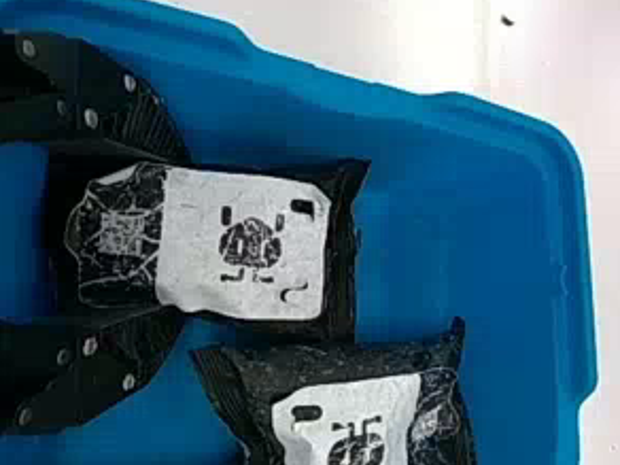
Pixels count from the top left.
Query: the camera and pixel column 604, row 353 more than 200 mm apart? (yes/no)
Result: yes
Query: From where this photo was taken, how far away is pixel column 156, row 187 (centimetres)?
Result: 16.0
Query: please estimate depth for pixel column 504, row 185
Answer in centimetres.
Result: 22.0
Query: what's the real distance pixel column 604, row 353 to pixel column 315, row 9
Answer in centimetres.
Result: 28.6
